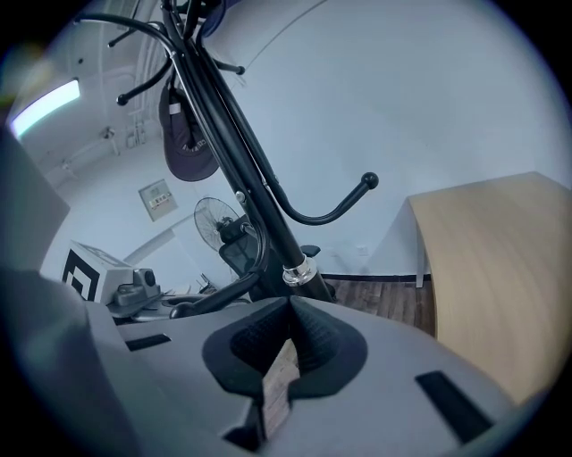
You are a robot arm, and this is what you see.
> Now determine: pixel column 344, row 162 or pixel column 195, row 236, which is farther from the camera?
pixel column 195, row 236
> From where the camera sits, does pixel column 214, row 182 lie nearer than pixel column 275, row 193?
No
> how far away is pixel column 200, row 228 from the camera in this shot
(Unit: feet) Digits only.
5.2
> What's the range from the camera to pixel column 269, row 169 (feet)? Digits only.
0.5
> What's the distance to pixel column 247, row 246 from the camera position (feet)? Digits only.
4.0
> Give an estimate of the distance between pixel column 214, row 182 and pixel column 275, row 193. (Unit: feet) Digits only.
6.4
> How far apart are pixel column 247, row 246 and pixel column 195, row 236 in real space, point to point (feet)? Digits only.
4.6
